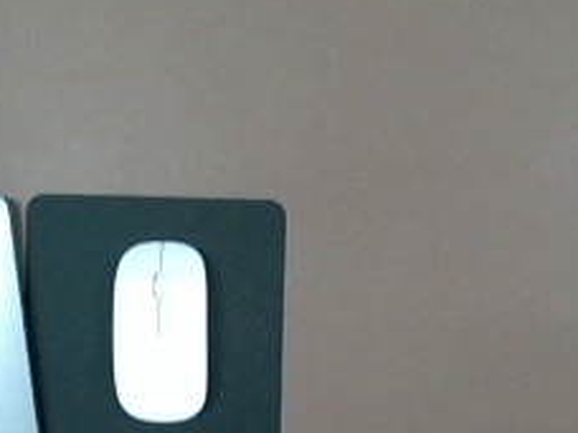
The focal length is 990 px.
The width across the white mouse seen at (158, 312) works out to 5.9 cm.
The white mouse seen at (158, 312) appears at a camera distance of 61.5 cm.
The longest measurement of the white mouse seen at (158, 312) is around 11.4 cm.
